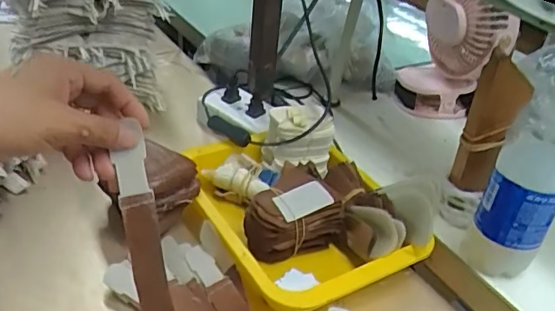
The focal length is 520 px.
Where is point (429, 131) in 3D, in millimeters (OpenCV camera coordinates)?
(208, -33, 707)

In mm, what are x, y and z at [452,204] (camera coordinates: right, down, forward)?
(188, 53, 553)

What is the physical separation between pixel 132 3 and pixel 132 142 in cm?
37.2

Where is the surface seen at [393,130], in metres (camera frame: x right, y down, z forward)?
(0.156, -0.033, 0.692)

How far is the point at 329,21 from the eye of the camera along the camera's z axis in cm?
74.2

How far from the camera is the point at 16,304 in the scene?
18.02 inches

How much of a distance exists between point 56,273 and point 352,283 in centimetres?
27.8

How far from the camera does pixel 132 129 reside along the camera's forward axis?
0.36 metres

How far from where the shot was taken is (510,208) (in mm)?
449

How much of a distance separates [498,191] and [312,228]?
17.6 centimetres

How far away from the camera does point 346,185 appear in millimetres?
598

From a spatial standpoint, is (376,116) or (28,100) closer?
(28,100)

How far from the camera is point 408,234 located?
1.685ft

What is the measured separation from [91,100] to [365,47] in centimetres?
52.7

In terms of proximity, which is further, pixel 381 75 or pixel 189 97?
pixel 189 97

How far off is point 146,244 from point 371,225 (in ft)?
0.75

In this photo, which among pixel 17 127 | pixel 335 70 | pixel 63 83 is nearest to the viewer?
pixel 17 127

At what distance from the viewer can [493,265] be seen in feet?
1.61

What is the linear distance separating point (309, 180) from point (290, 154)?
0.08 m

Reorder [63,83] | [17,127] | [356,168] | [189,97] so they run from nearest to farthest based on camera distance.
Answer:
[17,127], [63,83], [356,168], [189,97]

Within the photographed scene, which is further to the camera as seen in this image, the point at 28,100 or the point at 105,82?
the point at 105,82

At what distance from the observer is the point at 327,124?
59.6cm

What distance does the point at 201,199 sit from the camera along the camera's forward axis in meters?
0.54
